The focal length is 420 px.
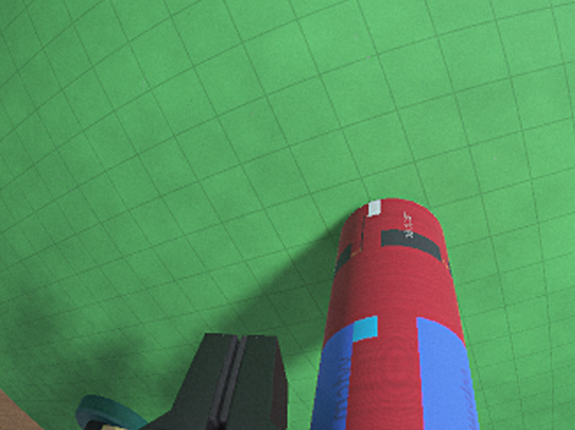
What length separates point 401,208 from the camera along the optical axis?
184 millimetres

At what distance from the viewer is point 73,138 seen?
218 millimetres

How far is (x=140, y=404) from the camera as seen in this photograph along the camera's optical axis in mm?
353

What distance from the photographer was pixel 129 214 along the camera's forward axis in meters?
0.236

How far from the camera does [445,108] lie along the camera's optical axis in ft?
0.559

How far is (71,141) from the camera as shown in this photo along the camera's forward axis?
0.720 ft

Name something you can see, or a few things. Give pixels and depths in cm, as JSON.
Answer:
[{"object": "can", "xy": [397, 370], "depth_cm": 10.7}]

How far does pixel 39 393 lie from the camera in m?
0.405

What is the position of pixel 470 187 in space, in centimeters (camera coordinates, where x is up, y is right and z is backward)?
(1.3, 8.6, -18.6)

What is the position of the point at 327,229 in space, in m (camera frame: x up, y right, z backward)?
(-0.008, 0.020, -0.215)

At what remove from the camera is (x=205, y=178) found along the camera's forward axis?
214 millimetres
